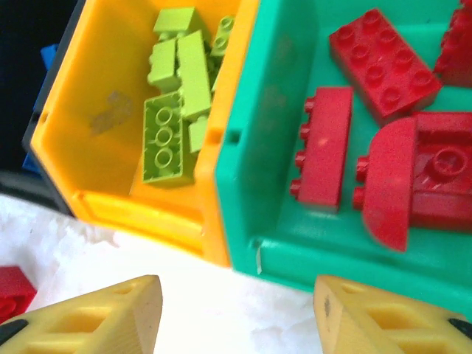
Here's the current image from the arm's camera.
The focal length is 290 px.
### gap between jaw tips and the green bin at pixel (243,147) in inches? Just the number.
2.1

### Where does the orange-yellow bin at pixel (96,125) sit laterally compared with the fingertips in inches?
left 3.6

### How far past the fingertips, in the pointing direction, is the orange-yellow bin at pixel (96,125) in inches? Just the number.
4.7

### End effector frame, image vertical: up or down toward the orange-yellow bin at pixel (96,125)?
up

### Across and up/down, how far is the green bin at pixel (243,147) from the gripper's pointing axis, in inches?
right 0.1; up 1.3

